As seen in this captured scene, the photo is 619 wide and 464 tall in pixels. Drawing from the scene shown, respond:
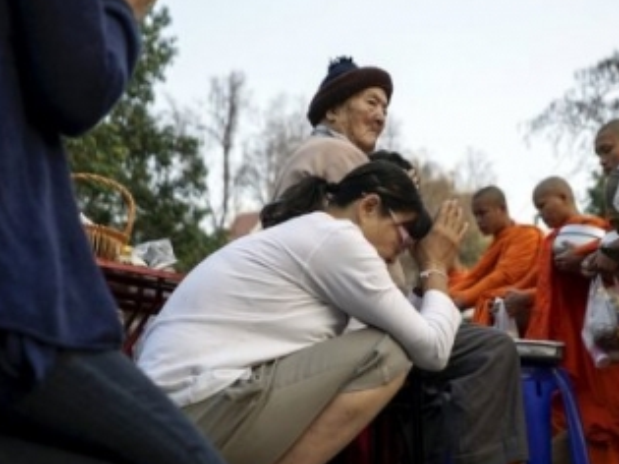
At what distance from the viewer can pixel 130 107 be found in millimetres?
29685

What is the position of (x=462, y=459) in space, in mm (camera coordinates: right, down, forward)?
(475, 702, 4191)

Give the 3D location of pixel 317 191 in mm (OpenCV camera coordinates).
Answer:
(28, -140, 4687)

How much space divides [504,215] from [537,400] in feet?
12.5

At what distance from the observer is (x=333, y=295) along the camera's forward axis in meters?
3.81

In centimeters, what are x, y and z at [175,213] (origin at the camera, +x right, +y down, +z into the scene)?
(-307, -44, 3127)

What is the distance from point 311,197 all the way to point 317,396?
1.17 metres

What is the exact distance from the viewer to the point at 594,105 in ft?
90.9

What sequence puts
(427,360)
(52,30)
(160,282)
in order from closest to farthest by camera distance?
(52,30)
(427,360)
(160,282)

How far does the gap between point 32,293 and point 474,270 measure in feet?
20.2

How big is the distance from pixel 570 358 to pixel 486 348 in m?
1.21

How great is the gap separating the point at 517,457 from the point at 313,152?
159 cm

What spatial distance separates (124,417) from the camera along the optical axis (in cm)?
226

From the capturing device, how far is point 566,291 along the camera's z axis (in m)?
5.43

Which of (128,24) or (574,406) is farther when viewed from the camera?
(574,406)

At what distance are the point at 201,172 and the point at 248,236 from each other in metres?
28.1

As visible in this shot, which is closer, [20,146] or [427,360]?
[20,146]

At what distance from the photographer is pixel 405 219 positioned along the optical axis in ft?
13.5

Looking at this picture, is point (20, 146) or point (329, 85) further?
point (329, 85)

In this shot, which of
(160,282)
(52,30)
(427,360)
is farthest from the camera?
(160,282)

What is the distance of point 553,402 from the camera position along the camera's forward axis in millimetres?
5219

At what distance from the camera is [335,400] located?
3.70 m

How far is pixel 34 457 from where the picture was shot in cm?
226
